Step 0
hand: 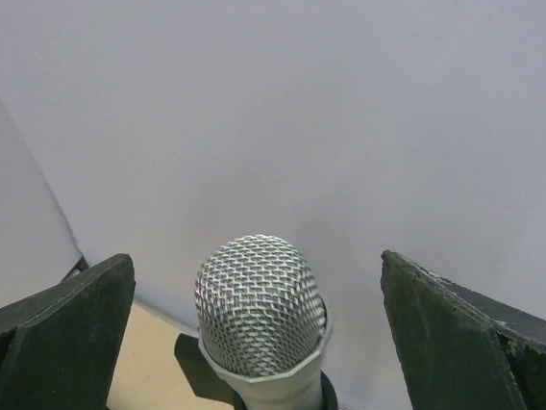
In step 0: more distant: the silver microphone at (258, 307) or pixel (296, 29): Pixel (296, 29).
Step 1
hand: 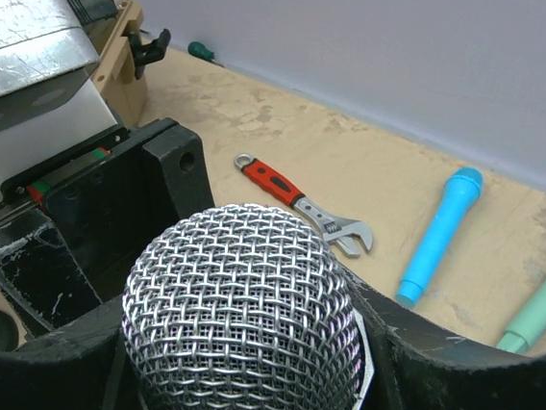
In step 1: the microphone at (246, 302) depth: 7.2 cm.
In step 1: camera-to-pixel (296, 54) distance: 75.9 cm.
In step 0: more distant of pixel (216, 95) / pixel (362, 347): Pixel (362, 347).
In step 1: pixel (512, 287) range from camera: 53.2 cm.
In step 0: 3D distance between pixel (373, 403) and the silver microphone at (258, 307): 40.9 cm.
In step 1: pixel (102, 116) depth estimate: 15.9 cm.
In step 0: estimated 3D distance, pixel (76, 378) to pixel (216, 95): 22.9 cm.
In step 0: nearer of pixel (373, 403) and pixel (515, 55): Pixel (515, 55).
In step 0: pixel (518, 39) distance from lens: 18.2 cm.
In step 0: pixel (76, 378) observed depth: 9.0 cm.
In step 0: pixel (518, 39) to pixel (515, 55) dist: 0.7 cm.
